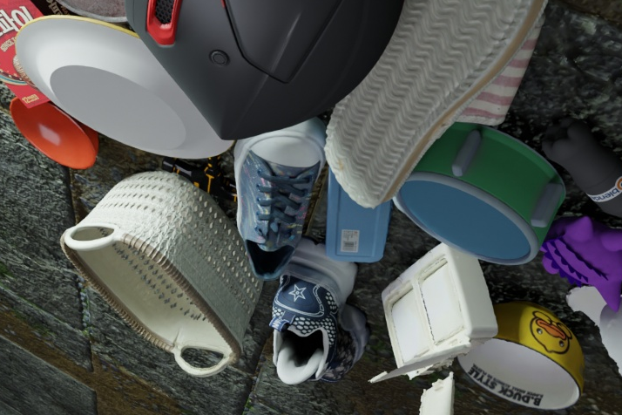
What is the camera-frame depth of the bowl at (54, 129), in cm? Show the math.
Edges: (10, 104), (96, 160)
Actual size across the line of sight ≈ 12.3 cm
Size in pixels = sqrt((96 - 10)^2 + (160 - 104)^2) = 103 px
Focal length ≈ 800 px
Distance = focal length * actual size / size in pixels = 800 * 12.3 / 103 = 95.5 cm
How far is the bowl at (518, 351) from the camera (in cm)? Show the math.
Edges: (457, 357), (583, 357)
Actual size across the line of sight ≈ 12.3 cm
Size in pixels = 583 - 457 = 126 px
Distance = focal length * actual size / size in pixels = 800 * 12.3 / 126 = 78.1 cm
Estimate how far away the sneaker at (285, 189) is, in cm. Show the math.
Edges: (277, 130), (277, 278)
Actual size across the line of sight ≈ 14.6 cm
Size in pixels = 278 - 130 = 148 px
Distance = focal length * actual size / size in pixels = 800 * 14.6 / 148 = 78.9 cm
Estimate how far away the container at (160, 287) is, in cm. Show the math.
Edges: (98, 201), (240, 353)
Actual size across the line of sight ≈ 25.0 cm
Size in pixels = sqrt((240 - 98)^2 + (353 - 201)^2) = 208 px
Distance = focal length * actual size / size in pixels = 800 * 25.0 / 208 = 96.2 cm
